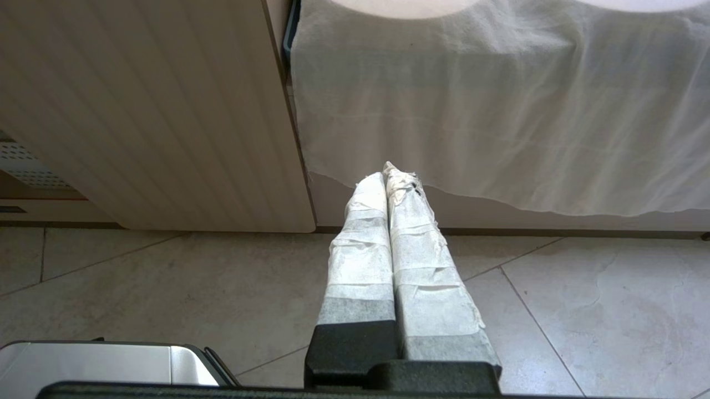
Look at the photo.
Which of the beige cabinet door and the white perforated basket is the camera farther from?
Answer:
the white perforated basket
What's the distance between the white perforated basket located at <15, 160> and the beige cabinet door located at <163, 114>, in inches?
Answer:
18.0 in
